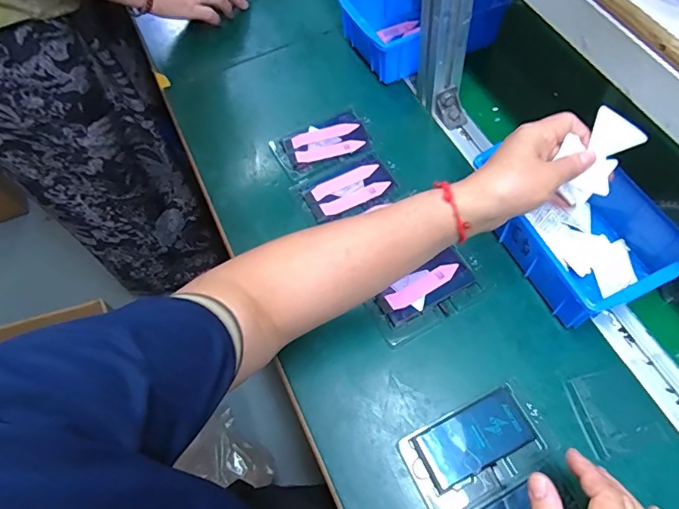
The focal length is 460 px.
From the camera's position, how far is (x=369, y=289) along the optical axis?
0.389 meters

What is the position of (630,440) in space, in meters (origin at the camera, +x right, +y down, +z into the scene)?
(0.258, 0.165, 0.379)

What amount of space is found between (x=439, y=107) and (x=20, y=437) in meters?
0.541

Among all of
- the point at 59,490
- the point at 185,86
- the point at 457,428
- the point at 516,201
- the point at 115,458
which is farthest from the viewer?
the point at 185,86

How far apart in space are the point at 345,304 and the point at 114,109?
0.664 meters

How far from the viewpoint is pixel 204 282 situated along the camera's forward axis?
37.4 centimetres

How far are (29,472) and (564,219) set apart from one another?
0.490 metres

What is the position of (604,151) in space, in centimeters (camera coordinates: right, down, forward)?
(22.3, -8.5, 37.2)

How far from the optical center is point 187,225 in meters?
1.162

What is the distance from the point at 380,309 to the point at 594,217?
10.36 inches

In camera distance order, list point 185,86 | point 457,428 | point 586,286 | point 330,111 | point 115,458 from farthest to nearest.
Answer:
point 185,86, point 330,111, point 586,286, point 457,428, point 115,458

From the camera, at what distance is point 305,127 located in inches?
23.46

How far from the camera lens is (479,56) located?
0.688 meters

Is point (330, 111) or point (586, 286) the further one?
point (330, 111)

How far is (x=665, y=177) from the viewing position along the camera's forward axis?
51.3cm

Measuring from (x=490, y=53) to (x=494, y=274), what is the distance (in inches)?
15.67

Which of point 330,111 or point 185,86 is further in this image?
point 185,86

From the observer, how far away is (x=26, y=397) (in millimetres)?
201

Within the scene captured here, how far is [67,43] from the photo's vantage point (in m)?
0.692

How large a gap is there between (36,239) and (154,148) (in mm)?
915

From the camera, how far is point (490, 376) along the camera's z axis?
41.9 centimetres

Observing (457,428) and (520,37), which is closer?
(457,428)

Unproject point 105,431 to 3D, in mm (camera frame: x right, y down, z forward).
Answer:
(-105, 81, 214)
